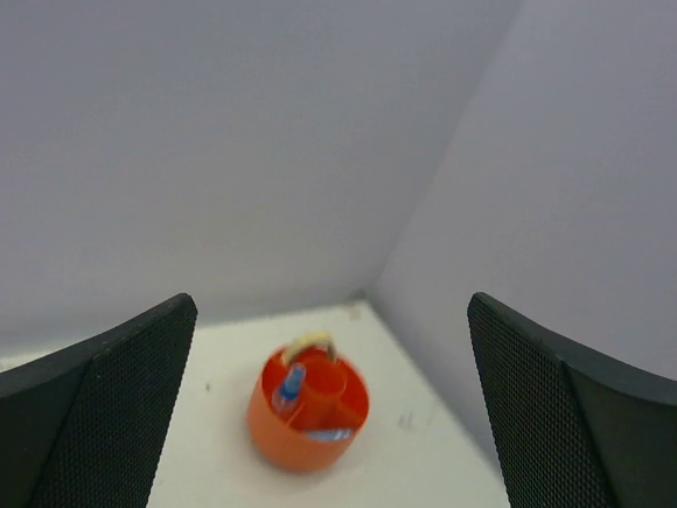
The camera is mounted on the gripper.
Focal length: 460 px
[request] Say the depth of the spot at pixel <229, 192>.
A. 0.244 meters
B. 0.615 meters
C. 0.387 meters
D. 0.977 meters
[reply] B
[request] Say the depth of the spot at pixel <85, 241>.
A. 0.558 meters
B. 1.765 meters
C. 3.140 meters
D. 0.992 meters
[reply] A
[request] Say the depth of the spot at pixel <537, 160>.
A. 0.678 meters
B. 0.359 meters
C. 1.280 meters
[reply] A
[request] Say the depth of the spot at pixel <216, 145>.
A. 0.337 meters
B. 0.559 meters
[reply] B
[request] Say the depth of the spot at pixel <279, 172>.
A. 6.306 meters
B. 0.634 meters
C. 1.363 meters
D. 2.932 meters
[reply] B
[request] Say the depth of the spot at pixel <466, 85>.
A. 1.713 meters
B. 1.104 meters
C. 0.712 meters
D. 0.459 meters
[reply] C
